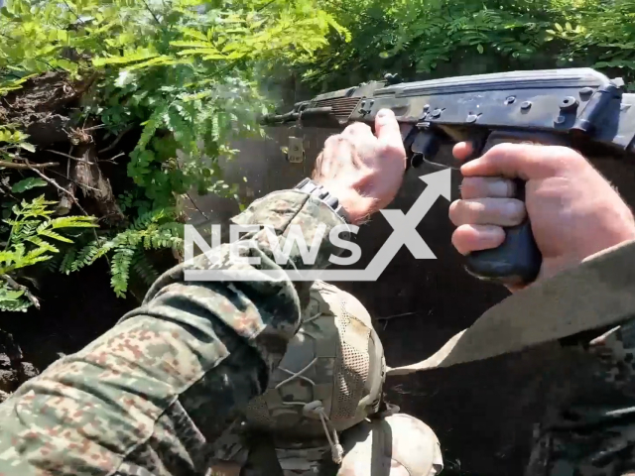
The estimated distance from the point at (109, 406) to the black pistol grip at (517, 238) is 292 mm.
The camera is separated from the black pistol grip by 573 mm.
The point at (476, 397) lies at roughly 859 mm from the camera.
